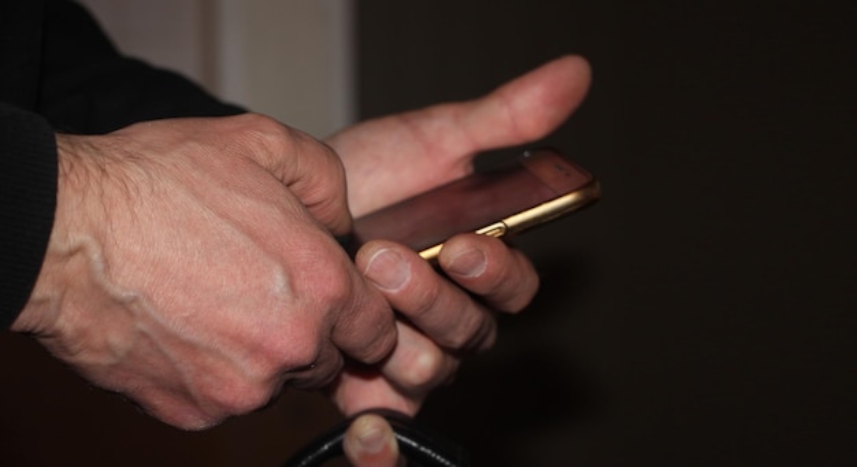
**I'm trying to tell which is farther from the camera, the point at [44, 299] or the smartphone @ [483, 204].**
The smartphone @ [483, 204].

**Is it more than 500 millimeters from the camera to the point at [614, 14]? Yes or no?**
Yes.

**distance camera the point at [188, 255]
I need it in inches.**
About 20.2 inches.

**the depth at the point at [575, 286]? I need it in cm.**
About 80.0 centimeters.

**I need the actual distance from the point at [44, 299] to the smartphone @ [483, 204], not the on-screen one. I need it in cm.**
About 17.9 centimeters.

